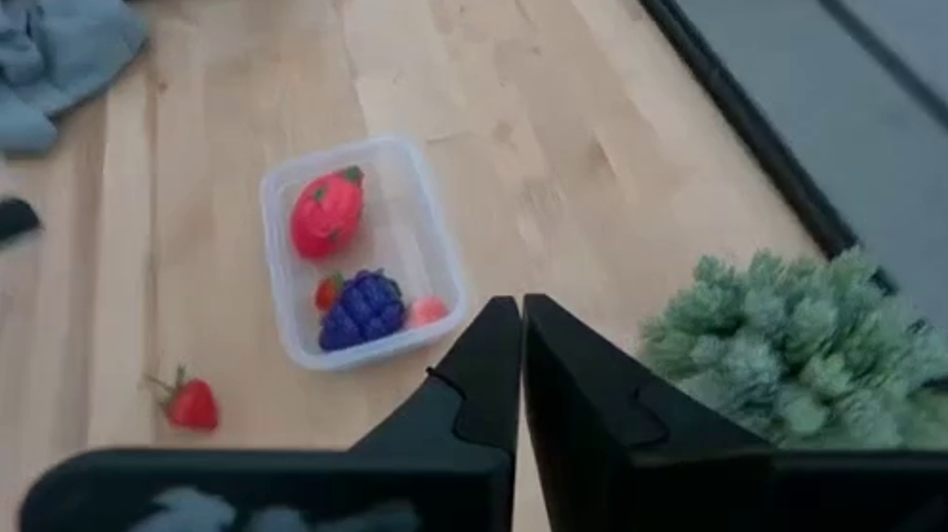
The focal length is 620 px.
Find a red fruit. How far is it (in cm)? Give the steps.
Position in the image: (325, 212)
Edges: (327, 174), (327, 258)
Size in the image = 258 - 174 = 84 px
True size ~ 6.3 cm
Distance = focal length * true size / size in the image = 620 * 6.3 / 84 = 46.5 cm
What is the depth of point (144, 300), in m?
0.47
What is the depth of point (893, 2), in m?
1.86
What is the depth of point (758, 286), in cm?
31.1
